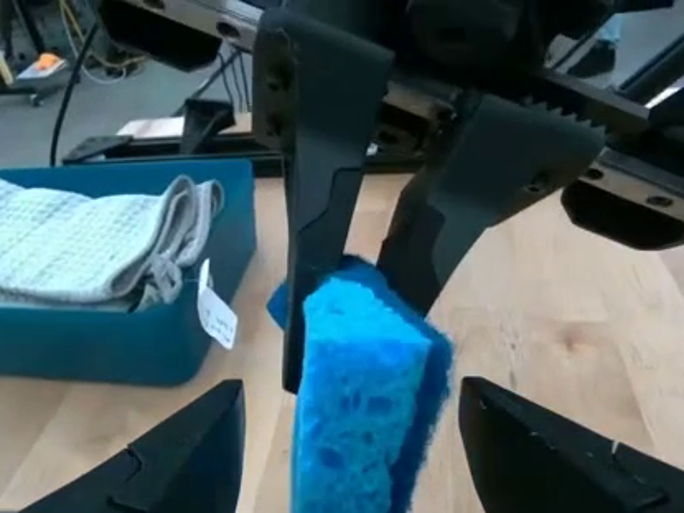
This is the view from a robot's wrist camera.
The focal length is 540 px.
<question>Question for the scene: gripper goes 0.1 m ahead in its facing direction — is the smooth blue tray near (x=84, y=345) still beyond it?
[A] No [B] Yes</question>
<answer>B</answer>
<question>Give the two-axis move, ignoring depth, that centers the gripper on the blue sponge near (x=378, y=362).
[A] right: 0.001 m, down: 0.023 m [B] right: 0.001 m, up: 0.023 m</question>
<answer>B</answer>
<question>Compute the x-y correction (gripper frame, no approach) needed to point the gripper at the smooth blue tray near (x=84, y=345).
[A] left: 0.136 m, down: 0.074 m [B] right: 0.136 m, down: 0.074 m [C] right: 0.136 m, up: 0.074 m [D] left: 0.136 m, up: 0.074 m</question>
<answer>A</answer>
